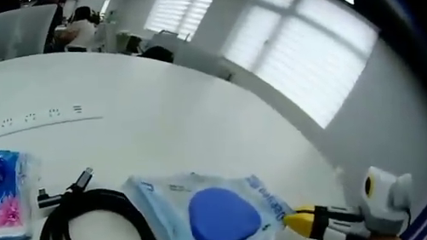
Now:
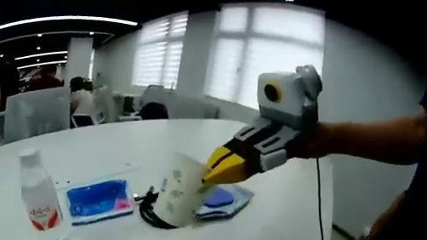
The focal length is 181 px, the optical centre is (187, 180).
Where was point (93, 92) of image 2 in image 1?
[98, 25]
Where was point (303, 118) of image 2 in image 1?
moved
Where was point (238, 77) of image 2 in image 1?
[264, 49]
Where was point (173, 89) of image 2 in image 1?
[187, 41]
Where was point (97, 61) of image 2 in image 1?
[114, 0]
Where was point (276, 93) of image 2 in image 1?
moved
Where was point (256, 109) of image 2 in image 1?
[273, 87]
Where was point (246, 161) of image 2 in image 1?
moved
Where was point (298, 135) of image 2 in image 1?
moved
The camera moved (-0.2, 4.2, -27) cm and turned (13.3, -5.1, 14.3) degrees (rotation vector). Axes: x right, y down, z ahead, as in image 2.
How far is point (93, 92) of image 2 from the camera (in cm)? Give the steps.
In image 1: (98, 25)
Lens distortion: too large to triangulate
Estimated depth ≈ 216.8 cm
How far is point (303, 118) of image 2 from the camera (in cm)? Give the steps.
In image 1: it moved, so can't triangulate
Estimated depth ≈ 17.3 cm
